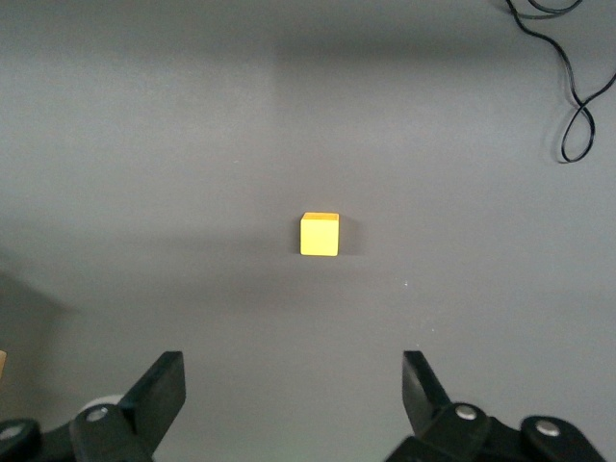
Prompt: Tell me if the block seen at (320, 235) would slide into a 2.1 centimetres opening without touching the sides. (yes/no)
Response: no

